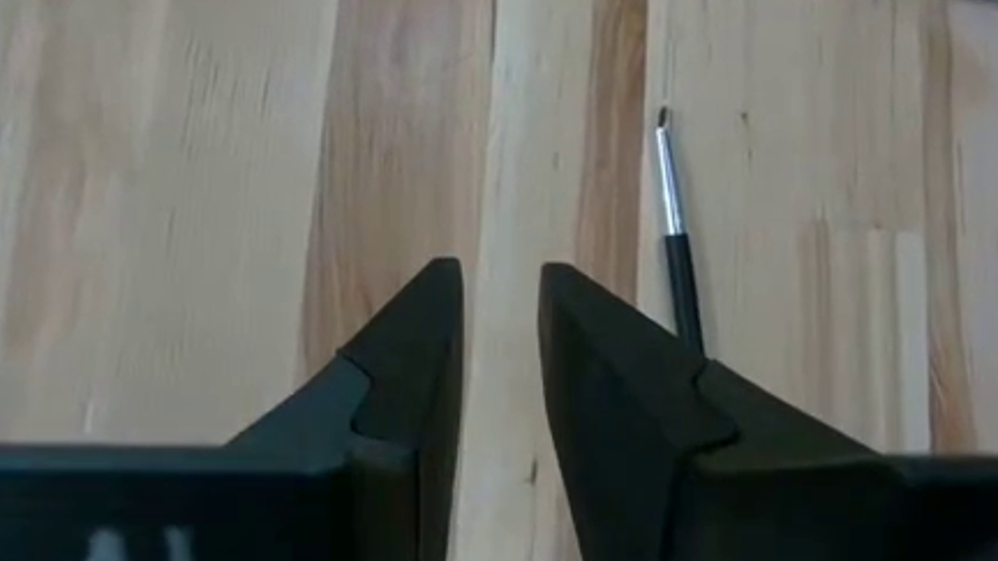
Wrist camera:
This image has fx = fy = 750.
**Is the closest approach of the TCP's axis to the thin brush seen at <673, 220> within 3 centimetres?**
no

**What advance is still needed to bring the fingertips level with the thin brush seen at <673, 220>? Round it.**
9 centimetres

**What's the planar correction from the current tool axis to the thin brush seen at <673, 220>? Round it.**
right: 5 centimetres / down: 3 centimetres

